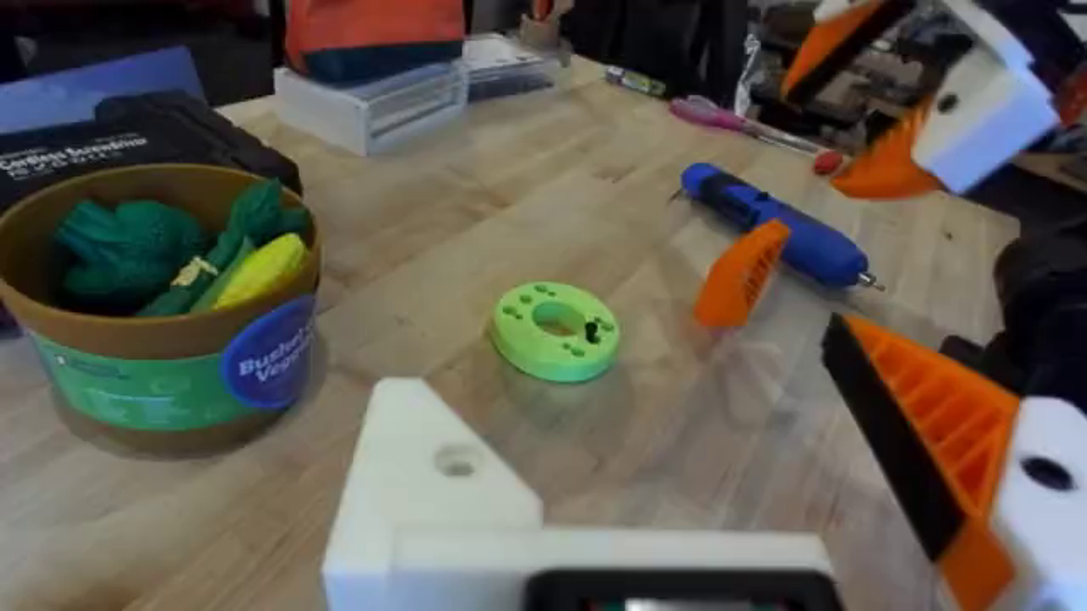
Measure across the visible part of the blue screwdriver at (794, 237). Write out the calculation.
True size ≈ 22.1 cm
Edges: (683, 176), (883, 287)
Size in pixels = sqrt((883 - 683)^2 + (287 - 176)^2) = 229 px
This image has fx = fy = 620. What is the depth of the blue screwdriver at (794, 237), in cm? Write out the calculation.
Depth = focal length * true size / size in pixels = 620 * 22.1 / 229 = 59.8 cm
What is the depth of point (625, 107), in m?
0.858
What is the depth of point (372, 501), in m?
0.097
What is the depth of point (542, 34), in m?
0.907
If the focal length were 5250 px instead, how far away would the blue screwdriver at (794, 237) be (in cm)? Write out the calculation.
Depth = focal length * true size / size in pixels = 5250 * 22.1 / 229 = 506.7 cm
